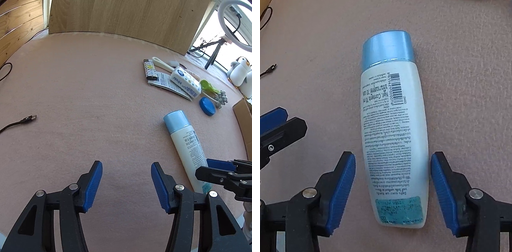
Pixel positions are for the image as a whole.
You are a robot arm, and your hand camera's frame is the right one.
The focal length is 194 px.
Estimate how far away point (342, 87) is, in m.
0.19
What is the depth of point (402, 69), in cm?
13.0
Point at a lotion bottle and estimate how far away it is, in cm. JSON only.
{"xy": [394, 130], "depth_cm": 12.0}
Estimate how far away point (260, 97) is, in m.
0.28
